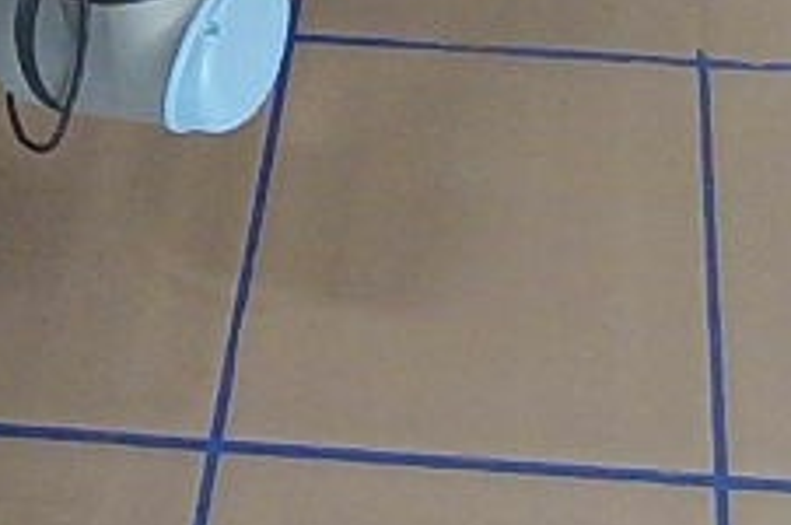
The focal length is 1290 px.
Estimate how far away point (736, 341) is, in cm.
107.8
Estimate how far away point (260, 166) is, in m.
1.175
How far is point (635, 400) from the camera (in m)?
1.048
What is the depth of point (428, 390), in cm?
105.4
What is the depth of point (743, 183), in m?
1.164
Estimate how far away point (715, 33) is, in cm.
126.2
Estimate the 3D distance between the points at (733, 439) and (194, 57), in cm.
53.9
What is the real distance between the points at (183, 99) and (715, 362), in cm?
51.1
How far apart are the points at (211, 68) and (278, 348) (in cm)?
36.3
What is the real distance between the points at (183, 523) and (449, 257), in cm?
30.5
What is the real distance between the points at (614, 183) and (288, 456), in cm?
37.0
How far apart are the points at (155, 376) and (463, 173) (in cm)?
31.8
